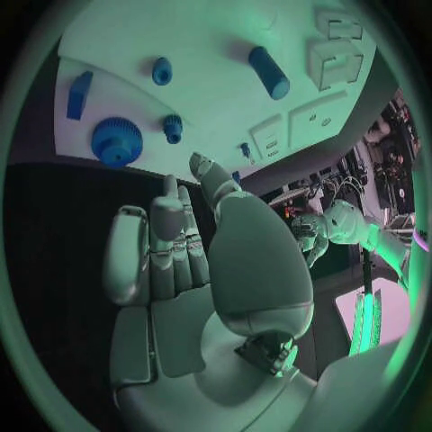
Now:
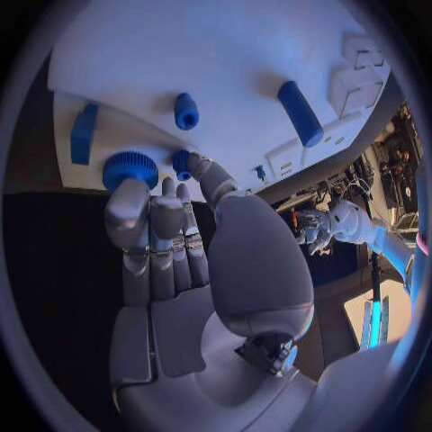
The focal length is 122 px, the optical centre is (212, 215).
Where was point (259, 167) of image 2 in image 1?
[244, 145]
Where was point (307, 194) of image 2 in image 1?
[300, 189]
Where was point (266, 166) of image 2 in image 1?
[251, 143]
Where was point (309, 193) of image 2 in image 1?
[301, 188]
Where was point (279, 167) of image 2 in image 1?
[265, 146]
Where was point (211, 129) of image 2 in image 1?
[189, 93]
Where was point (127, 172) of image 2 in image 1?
[113, 137]
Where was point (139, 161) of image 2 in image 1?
[125, 127]
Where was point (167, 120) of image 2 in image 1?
[148, 80]
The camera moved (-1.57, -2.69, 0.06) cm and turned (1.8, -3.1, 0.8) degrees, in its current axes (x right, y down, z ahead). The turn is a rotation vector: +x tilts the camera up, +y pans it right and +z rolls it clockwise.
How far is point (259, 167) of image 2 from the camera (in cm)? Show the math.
Same point in image 1: (244, 145)
Lens distortion: too large to triangulate
Depth ≈ 18.6 cm
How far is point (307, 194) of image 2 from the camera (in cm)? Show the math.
Same point in image 1: (300, 189)
Lens distortion: too large to triangulate
Depth ≈ 125.4 cm
